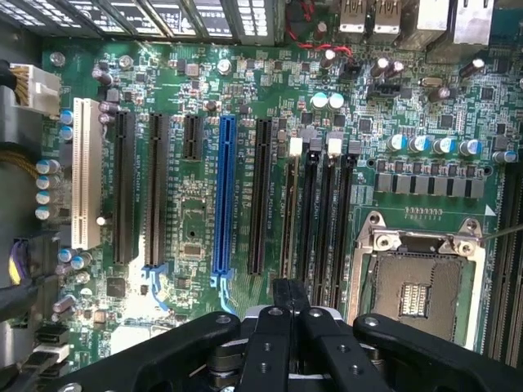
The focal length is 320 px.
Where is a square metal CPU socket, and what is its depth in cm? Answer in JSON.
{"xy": [420, 286], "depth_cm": 18.9}
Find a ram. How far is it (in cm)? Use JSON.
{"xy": [288, 214], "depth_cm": 18.8}
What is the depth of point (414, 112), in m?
0.182
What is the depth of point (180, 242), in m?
0.195
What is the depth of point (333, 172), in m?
0.183
